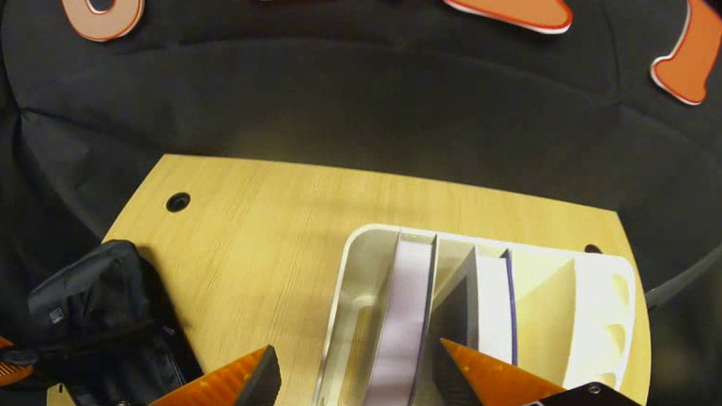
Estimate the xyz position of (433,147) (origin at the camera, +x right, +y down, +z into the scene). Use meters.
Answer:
(0.123, -0.108, 0.497)

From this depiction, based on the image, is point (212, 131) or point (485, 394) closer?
point (485, 394)

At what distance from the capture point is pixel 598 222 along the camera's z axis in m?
0.52

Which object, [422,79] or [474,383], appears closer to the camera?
[474,383]

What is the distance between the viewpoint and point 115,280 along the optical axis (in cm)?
32.6

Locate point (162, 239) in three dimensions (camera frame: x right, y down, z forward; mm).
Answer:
(-367, 71, 471)

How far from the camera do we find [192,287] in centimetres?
41.4

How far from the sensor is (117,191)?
0.67 metres

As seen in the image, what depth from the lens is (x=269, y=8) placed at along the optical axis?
0.29 m

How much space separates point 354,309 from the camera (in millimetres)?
398

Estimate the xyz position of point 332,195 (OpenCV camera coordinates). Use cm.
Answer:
(-5.1, -1.5, 55.3)

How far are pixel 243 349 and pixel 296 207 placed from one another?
11.40 inches

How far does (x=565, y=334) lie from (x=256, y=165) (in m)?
0.62

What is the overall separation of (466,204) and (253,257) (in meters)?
0.39

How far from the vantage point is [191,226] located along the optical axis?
0.49m

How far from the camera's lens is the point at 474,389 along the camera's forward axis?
9.1 cm

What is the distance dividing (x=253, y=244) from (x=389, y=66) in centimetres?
37.6

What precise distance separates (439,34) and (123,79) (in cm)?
55.1

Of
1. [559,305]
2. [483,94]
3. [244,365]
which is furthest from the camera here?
[483,94]

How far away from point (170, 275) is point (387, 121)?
0.46m

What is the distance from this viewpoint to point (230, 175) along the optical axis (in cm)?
58.6

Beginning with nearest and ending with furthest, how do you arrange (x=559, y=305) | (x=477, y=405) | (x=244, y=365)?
(x=477, y=405)
(x=244, y=365)
(x=559, y=305)
